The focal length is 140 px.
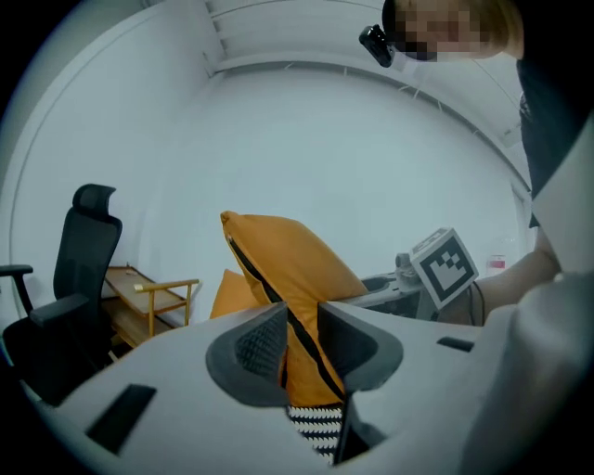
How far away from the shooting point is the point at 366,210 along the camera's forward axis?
0.70m

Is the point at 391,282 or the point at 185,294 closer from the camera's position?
the point at 391,282

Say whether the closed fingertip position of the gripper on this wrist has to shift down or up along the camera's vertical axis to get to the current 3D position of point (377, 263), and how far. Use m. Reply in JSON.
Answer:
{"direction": "down", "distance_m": 0.092}

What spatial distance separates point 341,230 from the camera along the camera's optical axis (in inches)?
27.17

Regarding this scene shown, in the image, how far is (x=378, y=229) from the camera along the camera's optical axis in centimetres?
68.2

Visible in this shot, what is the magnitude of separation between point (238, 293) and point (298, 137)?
0.93 m

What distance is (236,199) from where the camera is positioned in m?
0.73

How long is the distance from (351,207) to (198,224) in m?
0.87

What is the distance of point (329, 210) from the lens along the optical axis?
0.71 metres

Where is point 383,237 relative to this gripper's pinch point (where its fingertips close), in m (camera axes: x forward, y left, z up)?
(0.566, -0.442, 0.046)

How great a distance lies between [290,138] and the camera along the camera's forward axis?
0.77 meters

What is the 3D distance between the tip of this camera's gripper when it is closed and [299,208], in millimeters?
633

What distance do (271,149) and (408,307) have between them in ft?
3.03

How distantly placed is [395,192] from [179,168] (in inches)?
56.47

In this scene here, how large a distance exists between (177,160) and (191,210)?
47.0 centimetres

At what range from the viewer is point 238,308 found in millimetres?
527

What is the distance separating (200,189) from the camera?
2.444 ft

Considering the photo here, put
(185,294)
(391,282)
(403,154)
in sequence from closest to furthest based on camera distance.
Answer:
(391,282), (185,294), (403,154)

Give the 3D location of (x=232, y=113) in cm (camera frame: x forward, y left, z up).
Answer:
(81.8, 50.7, 93.9)

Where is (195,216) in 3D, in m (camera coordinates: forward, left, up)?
(0.726, 0.615, 0.113)

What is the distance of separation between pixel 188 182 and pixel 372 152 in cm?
119.2

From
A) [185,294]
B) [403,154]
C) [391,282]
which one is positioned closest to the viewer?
[391,282]

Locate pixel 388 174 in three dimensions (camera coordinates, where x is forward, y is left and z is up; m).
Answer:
(0.718, -0.536, 0.363)

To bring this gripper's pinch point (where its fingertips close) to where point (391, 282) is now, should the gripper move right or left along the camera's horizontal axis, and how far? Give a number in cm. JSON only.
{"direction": "right", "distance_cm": 12.4}

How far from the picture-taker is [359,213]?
0.70 m

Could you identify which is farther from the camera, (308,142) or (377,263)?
(308,142)
